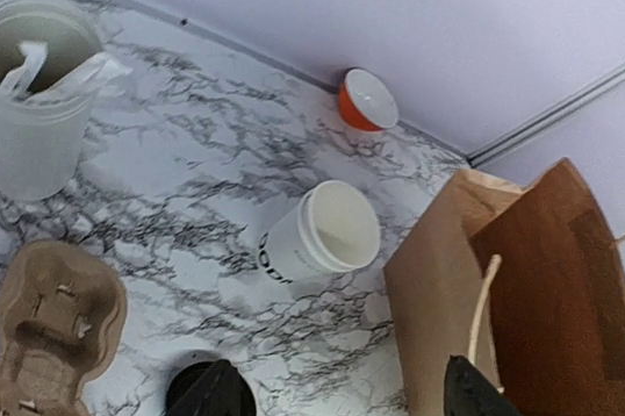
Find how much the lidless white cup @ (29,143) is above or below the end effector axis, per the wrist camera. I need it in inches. up: 0.6 inches
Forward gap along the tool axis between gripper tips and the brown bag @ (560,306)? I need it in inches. approx. 6.6 inches
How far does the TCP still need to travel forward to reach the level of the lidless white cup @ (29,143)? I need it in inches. approx. 5.7 inches
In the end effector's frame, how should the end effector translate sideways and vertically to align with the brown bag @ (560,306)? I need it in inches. right: 8.1 inches; down: 6.0 inches
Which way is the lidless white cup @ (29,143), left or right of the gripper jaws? left
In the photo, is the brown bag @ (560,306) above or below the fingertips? above
